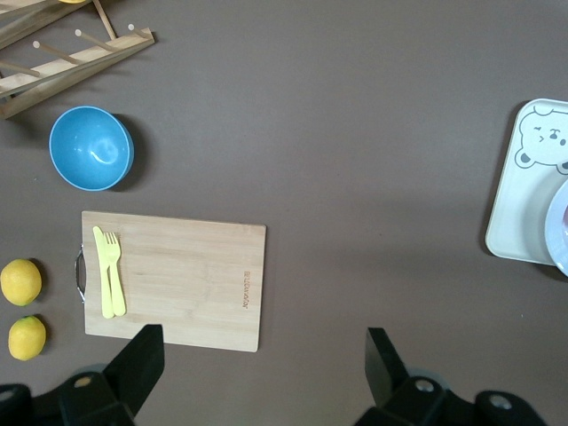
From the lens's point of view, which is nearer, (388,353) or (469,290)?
(388,353)

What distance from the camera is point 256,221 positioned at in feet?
2.00

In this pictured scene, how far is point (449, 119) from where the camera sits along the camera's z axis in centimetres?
56.8

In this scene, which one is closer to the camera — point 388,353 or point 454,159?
point 388,353

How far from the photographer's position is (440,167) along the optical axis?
1.905 ft

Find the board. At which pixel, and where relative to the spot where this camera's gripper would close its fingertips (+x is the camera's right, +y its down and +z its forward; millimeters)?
(185, 280), offset (-171, 53, 455)

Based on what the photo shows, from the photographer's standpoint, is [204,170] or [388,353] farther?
[204,170]

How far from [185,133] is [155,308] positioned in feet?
1.06

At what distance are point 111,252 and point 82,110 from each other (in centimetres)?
24.3

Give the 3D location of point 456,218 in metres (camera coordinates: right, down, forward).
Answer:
(0.294, 0.003, 0.593)

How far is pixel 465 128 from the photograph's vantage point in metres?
0.57

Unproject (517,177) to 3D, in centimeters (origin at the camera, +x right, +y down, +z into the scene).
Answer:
(38.9, -6.6, 57.4)

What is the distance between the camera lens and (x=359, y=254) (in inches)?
24.01

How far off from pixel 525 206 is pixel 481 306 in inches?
7.52

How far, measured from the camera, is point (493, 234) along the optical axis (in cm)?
58.8

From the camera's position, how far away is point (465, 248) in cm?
60.0

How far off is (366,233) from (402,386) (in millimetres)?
507

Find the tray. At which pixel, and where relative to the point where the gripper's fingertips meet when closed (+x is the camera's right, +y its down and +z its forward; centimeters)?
(515,222), offset (40.1, -5.3, 42.0)

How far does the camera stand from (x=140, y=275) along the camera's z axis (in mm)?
622
